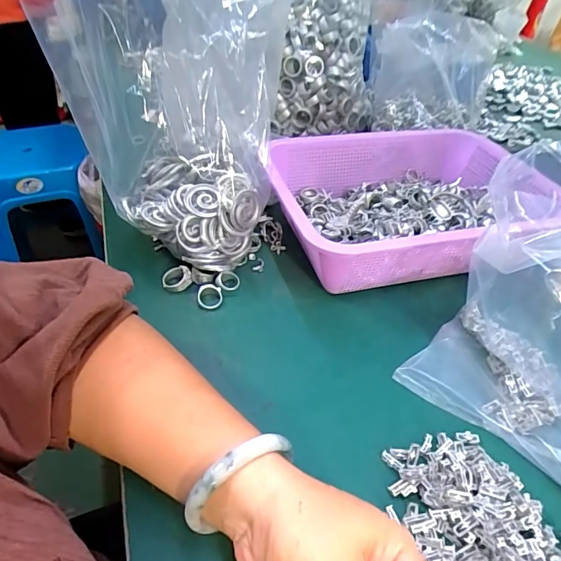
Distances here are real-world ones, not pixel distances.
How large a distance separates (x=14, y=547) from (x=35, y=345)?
0.101m

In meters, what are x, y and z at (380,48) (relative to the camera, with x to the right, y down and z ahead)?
(0.130, -0.302, 0.567)

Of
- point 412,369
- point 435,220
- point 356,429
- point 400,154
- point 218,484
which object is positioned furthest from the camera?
point 400,154

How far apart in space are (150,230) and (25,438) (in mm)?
234

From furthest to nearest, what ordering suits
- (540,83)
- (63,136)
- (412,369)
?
(63,136)
(540,83)
(412,369)

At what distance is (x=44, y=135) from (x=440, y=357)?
1208 mm

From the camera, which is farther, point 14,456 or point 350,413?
point 350,413

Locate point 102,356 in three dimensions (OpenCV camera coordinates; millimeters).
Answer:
(-110, 47, 271)

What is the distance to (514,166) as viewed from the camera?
35.4 cm

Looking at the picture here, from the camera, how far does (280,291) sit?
440mm

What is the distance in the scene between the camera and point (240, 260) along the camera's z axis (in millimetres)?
446

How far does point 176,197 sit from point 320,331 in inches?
7.43

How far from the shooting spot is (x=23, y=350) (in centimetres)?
24.9

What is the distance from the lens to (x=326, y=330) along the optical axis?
39.7 centimetres

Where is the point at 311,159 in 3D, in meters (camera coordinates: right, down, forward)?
(0.038, -0.147, 0.531)

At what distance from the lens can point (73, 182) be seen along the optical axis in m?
1.082

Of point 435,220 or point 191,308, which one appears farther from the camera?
point 435,220

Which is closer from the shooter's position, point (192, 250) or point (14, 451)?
point (14, 451)

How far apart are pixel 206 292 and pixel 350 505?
0.249 metres

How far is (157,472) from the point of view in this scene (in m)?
0.253

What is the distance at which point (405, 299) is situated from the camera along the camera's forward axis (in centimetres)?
43.6

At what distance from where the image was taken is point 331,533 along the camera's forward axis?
19.6 cm

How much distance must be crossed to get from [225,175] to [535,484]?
36.6 centimetres
